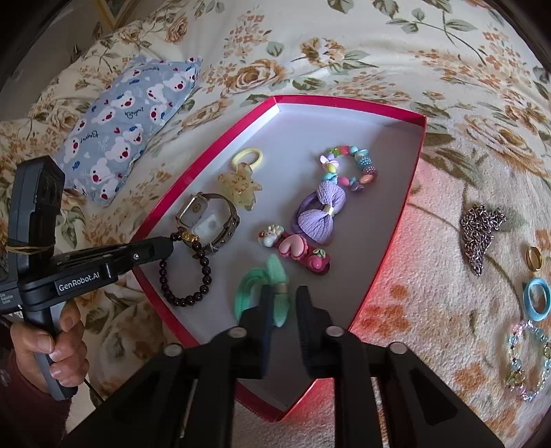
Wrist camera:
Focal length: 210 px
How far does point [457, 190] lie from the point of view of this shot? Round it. 14 cm
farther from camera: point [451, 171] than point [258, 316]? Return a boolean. true
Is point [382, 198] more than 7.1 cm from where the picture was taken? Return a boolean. true
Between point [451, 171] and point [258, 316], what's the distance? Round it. 21 cm
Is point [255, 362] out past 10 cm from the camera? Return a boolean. false
